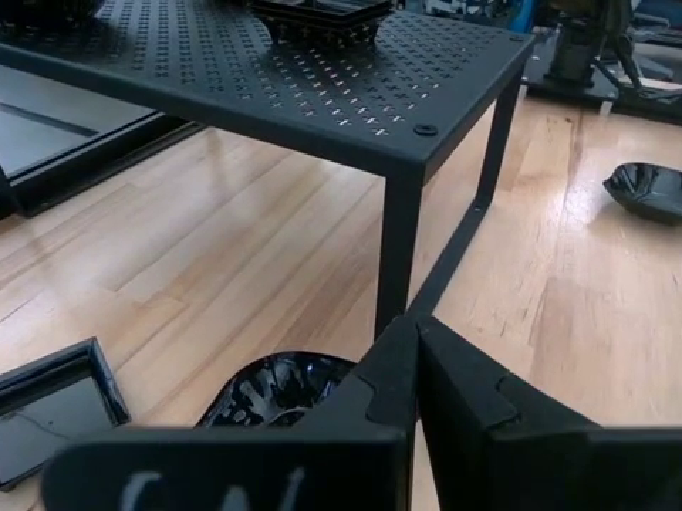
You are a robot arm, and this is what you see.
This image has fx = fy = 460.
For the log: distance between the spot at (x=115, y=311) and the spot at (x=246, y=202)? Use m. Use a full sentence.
The direct distance between the spot at (x=115, y=311) and the spot at (x=246, y=202) works out to 0.140m.
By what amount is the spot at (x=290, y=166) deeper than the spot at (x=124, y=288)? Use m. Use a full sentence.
The spot at (x=290, y=166) sits deeper in the scene than the spot at (x=124, y=288), by 0.132m.
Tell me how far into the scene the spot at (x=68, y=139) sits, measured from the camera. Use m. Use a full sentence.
Along the camera's viewing axis, the spot at (x=68, y=139) is 0.438m out.
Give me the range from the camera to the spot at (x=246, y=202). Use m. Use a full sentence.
Looking through the camera, the spot at (x=246, y=202) is about 0.394m away.
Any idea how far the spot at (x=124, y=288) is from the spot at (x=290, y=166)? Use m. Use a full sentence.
The straight-line distance between the spot at (x=124, y=288) and the spot at (x=290, y=166) is 0.194m.
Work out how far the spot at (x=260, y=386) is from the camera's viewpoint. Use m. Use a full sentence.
The camera sees the spot at (x=260, y=386) at a depth of 0.211m.
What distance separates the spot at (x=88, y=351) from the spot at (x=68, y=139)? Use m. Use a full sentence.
The vector from the spot at (x=88, y=351) to the spot at (x=68, y=139) has a length of 0.266m.
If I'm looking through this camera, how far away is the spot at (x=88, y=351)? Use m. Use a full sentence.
The photo places the spot at (x=88, y=351) at a depth of 0.255m.
